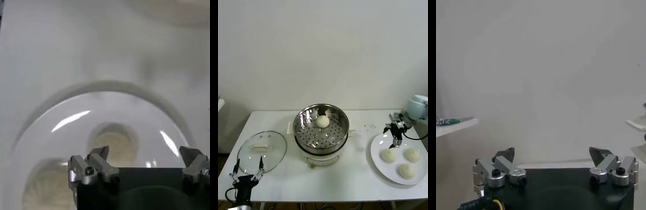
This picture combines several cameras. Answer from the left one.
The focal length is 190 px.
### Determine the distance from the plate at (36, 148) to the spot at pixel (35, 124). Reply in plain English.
The distance is about 1.6 in.

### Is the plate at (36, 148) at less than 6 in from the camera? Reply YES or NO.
NO

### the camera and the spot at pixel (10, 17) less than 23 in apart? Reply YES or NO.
YES

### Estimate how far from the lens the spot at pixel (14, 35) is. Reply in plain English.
Depth: 14.1 in.

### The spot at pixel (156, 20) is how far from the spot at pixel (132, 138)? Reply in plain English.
8.9 in or so.

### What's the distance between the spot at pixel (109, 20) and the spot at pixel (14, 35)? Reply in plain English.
Roughly 6.7 in.

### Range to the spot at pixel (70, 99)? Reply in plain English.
About 12.8 in from the camera.

